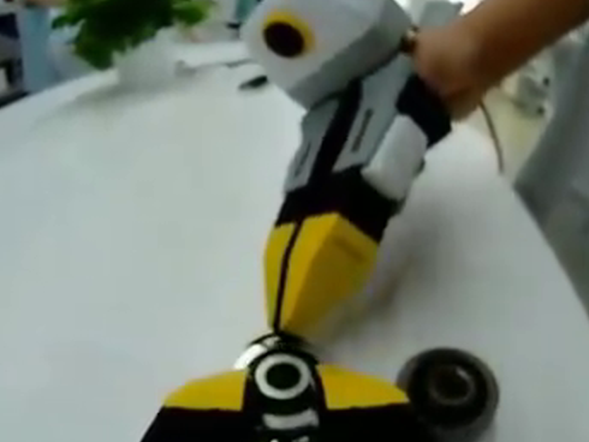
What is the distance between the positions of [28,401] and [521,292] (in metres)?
0.263

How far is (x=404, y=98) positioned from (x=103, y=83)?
3.301 feet

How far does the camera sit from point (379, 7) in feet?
0.496

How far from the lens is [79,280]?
7.74 inches

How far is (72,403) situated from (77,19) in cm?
72.9

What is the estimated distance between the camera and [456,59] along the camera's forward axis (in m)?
0.189

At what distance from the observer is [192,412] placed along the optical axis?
0.080 meters

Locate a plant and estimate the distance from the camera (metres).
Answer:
[122, 7], 0.577 metres

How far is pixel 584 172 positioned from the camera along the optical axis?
0.228m

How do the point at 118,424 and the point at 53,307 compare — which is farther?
the point at 53,307

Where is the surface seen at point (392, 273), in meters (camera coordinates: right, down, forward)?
(0.056, 0.030, 0.201)

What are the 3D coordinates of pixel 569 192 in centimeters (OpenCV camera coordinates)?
(23.1, -2.0, 24.2)

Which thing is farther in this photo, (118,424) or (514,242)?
(514,242)

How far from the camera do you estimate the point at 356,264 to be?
142mm

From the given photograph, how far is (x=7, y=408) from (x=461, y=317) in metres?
0.228

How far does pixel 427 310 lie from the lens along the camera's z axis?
175 mm

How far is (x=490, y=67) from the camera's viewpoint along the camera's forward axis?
19.9 centimetres

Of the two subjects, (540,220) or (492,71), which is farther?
(540,220)
